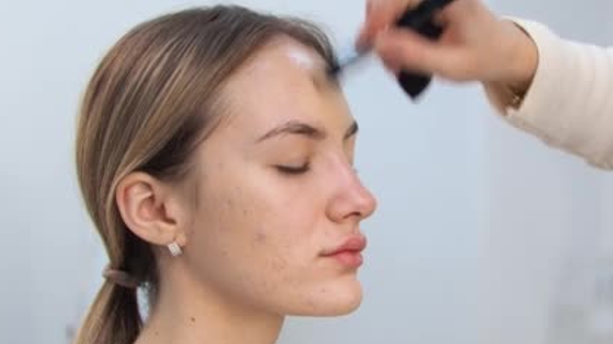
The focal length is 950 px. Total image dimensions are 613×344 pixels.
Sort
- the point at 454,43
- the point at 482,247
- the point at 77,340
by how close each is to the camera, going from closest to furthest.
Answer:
the point at 454,43
the point at 77,340
the point at 482,247

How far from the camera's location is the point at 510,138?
172 cm

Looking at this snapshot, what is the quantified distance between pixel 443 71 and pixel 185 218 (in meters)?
0.30

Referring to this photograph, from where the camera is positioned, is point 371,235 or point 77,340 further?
point 371,235

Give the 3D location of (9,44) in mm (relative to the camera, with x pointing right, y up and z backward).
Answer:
(-630, 269, -2047)

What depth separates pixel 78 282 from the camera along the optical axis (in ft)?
6.77

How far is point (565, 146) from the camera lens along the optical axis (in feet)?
2.94

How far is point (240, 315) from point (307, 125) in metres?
0.20

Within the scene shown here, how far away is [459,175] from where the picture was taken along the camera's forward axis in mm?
1654

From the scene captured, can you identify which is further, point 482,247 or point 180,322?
point 482,247

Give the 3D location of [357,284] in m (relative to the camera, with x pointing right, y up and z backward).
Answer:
(0.05, -0.11, -0.89)

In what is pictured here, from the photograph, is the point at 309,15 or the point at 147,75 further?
the point at 309,15

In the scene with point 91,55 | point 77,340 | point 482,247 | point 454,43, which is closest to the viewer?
point 454,43

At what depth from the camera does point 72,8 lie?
6.72 ft

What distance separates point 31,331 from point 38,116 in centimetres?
47

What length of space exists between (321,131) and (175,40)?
0.17 m

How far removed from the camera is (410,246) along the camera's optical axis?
171cm

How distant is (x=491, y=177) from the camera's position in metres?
1.64

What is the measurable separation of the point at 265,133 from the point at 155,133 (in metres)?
0.10

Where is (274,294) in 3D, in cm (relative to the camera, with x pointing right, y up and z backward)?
(-3, -12, -90)

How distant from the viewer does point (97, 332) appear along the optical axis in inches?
40.7

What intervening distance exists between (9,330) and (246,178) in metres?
1.36

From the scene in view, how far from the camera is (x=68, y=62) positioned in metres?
2.06
